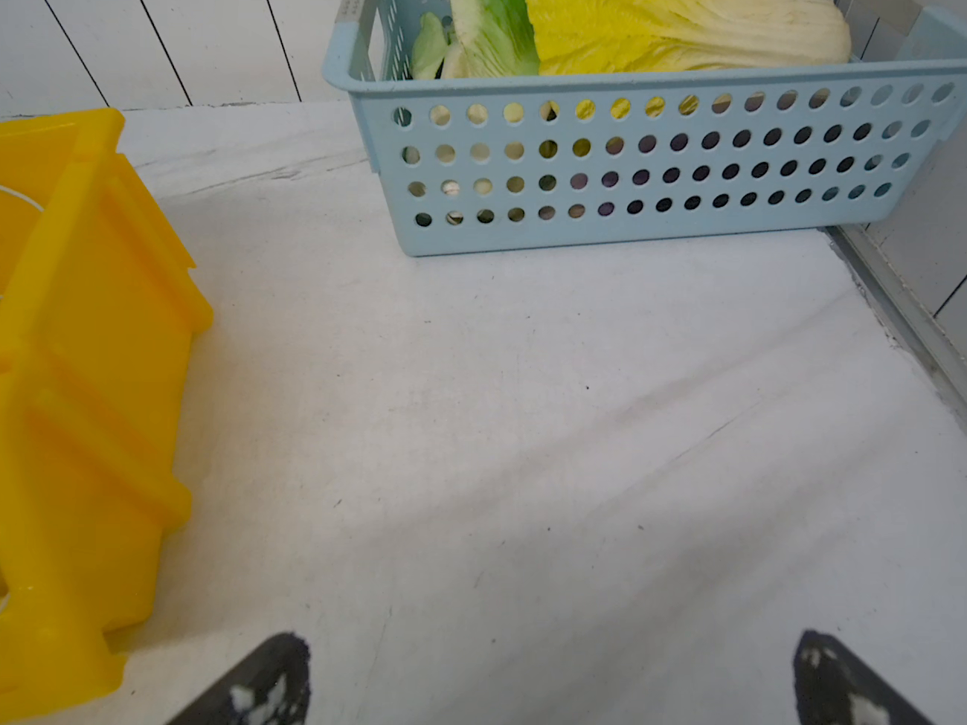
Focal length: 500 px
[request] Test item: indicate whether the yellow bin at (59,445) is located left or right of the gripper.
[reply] left
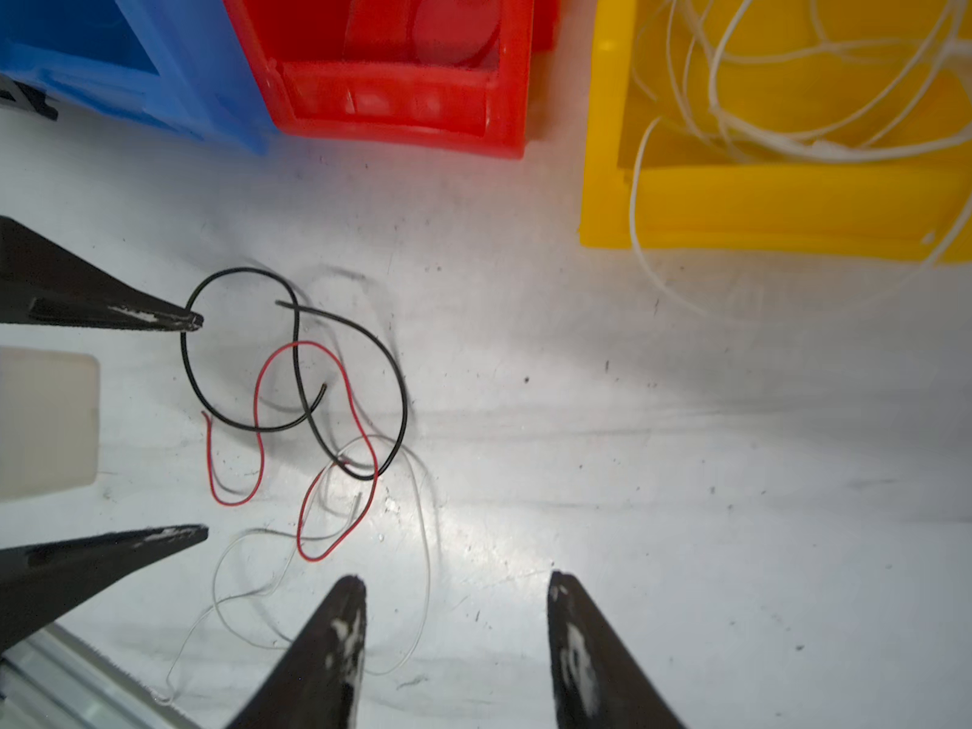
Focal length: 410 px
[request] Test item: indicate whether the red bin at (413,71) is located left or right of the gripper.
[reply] left
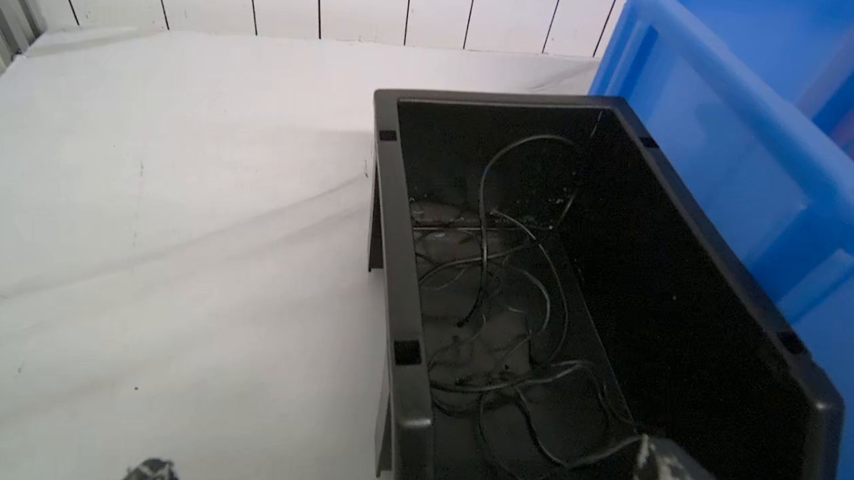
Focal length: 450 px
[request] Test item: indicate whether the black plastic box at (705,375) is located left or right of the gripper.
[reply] right
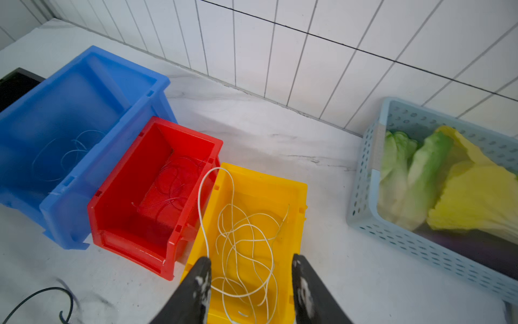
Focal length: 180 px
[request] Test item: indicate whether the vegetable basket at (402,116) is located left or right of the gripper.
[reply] right
